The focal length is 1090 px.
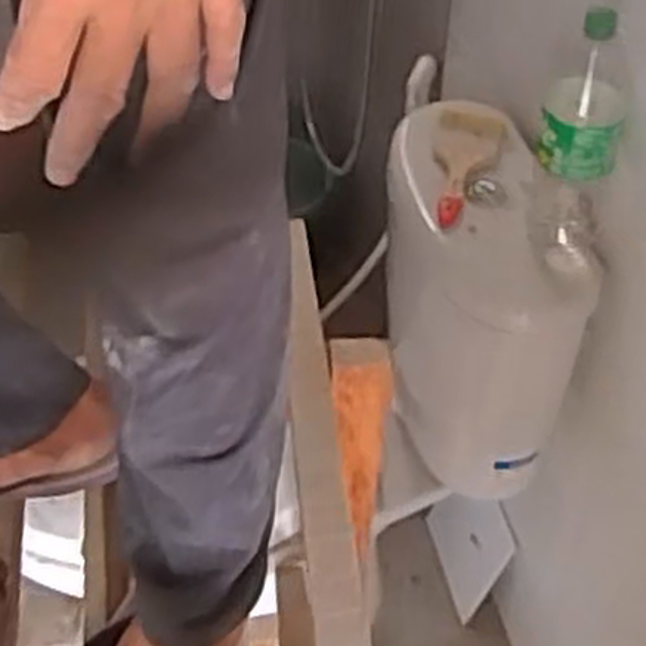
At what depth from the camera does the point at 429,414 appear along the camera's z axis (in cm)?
128.1

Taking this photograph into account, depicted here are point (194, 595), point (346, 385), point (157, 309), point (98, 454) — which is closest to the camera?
point (157, 309)

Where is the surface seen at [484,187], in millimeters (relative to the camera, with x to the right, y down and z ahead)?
(175, -148, 1167)

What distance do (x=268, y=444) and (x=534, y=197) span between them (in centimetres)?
62.6

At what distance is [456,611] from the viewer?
160.5cm

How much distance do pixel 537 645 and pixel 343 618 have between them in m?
0.768

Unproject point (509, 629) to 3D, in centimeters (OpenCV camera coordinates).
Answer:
(26.6, 43.5, 156.9)

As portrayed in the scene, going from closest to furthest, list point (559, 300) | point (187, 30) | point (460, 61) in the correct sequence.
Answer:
point (187, 30) → point (559, 300) → point (460, 61)

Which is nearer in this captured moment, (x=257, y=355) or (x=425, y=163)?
(x=257, y=355)

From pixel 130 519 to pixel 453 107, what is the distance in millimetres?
750

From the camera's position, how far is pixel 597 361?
1128 millimetres

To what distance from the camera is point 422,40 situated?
1492mm

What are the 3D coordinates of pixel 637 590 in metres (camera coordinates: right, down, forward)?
(0.347, 0.294, 1.201)

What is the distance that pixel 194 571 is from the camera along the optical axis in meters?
0.623

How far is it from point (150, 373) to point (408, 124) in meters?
0.802

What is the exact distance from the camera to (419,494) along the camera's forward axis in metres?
1.339

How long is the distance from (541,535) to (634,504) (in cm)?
21.8

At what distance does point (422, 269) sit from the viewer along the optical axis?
122.3cm

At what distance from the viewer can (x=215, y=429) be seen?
0.549 meters

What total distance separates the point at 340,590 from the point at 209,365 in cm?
29.5

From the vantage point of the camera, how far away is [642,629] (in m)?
1.196

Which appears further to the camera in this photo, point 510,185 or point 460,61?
point 460,61

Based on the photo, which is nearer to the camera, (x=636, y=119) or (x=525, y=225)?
(x=636, y=119)
